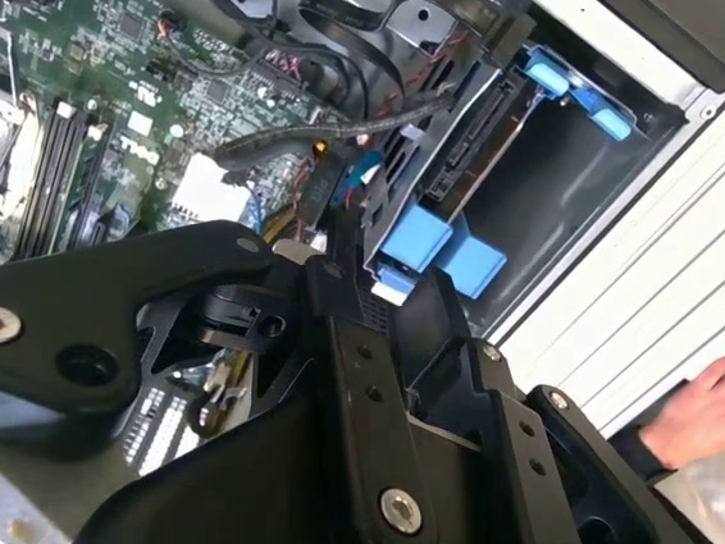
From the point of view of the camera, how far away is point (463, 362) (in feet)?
0.385

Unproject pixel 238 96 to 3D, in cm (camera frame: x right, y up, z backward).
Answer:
(-7.9, 11.2, -32.6)

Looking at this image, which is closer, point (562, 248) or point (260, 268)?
point (260, 268)

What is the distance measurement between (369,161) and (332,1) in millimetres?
96

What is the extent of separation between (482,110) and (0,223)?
1.188 feet

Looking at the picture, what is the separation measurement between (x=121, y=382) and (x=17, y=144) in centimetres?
35.8

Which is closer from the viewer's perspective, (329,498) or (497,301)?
(329,498)

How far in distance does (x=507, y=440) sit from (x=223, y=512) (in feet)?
0.164

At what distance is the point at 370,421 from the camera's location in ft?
0.249

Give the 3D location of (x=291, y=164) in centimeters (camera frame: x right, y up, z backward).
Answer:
(-4.8, 7.3, -34.7)

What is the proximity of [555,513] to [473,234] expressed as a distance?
159 millimetres

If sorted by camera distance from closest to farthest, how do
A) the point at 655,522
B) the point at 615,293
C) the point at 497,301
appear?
the point at 655,522 → the point at 497,301 → the point at 615,293

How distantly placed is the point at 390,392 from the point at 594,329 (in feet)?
1.311

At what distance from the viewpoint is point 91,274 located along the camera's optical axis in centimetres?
8.0

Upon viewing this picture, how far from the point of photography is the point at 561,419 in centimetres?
10.9

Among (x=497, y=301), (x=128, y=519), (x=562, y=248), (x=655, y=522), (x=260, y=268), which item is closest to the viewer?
(x=128, y=519)

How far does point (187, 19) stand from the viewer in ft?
1.008

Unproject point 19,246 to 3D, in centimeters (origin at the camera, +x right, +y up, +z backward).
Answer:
(-25.8, 1.9, -38.1)

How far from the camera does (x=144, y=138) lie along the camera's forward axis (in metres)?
0.342

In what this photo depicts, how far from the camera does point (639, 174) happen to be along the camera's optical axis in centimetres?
19.4

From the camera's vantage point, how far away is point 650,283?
1.335ft

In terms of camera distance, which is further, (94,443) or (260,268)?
(260,268)

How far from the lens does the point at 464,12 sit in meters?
0.140
